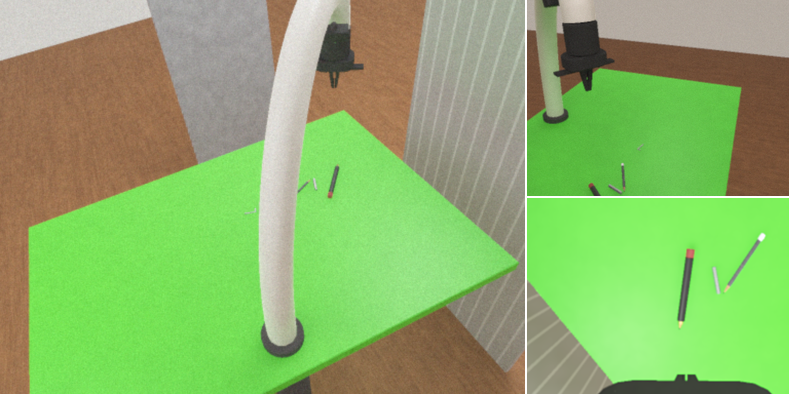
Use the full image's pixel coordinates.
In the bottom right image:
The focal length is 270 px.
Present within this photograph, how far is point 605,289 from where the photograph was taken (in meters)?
0.48

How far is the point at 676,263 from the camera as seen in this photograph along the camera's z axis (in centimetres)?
46.0

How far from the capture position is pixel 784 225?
0.43 meters

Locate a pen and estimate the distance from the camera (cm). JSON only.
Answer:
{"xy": [744, 261], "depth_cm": 44.2}

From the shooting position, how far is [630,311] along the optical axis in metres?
0.49

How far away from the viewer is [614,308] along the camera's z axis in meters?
0.49

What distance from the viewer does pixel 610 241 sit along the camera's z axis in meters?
0.46

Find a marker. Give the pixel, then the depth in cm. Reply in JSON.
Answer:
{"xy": [685, 286], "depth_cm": 45.3}
